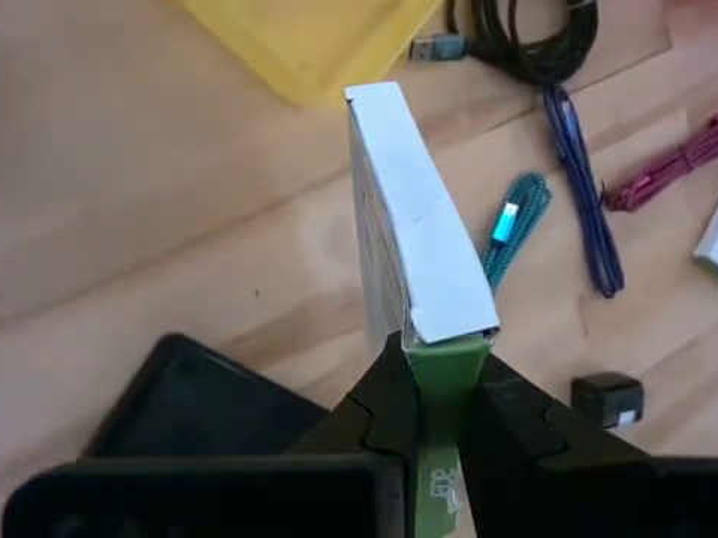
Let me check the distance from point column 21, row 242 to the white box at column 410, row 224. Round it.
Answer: Straight line: 22 cm.
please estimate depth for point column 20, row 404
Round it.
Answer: Point column 20, row 404 sits about 24 cm away.
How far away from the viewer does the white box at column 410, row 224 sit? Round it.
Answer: Maybe 9 cm.
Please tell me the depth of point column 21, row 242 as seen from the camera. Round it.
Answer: Its depth is about 23 cm.
